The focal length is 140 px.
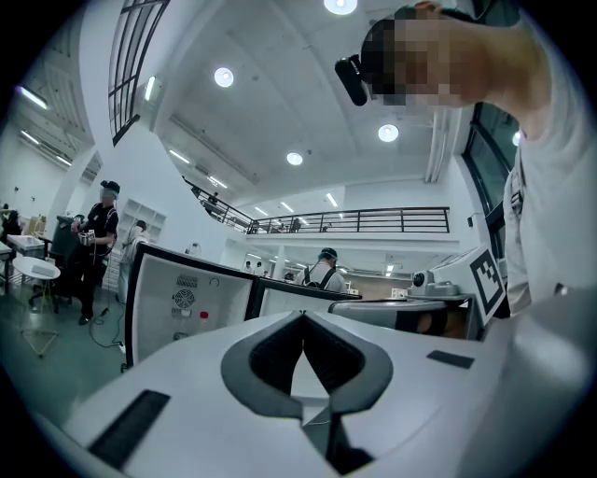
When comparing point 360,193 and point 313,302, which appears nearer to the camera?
point 313,302

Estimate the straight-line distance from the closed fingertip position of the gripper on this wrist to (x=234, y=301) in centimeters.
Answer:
55.6

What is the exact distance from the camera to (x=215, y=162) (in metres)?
5.650

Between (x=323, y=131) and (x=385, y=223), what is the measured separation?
362.3 centimetres

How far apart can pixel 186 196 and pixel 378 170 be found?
20.195ft

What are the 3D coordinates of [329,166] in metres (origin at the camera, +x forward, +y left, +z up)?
(5.143, -1.120, 3.030)

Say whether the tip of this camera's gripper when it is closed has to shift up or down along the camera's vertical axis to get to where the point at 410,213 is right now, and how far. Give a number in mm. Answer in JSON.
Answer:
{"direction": "up", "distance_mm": 940}

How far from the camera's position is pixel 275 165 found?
557.7 centimetres

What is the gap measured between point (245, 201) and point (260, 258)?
3.270 metres

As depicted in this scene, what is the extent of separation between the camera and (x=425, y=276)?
141mm

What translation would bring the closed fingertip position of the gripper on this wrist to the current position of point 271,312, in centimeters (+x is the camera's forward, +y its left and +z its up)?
(37.8, 11.8, -20.5)

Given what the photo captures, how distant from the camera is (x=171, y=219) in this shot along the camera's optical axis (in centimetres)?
272.9

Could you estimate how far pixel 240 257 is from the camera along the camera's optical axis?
612.5 cm

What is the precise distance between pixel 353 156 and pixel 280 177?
131.35 inches

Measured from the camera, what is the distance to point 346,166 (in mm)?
4880

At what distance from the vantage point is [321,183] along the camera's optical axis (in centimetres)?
547.1

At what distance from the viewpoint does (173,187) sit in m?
2.722

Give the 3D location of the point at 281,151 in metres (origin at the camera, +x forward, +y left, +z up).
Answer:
(4.904, 0.788, 3.553)

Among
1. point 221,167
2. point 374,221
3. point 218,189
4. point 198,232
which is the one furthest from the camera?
point 218,189

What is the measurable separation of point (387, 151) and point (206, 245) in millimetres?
6620

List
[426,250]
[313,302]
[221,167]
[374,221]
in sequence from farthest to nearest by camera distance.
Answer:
[221,167], [374,221], [426,250], [313,302]

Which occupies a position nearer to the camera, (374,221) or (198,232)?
(198,232)

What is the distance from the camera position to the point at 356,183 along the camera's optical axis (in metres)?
4.870

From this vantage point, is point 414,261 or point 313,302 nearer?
point 313,302

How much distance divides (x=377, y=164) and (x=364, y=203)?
1.610 metres

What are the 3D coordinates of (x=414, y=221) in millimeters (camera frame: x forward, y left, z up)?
(3465, -3310, 621)

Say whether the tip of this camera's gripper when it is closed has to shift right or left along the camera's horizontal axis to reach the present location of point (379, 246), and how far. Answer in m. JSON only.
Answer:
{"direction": "right", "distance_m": 2.126}
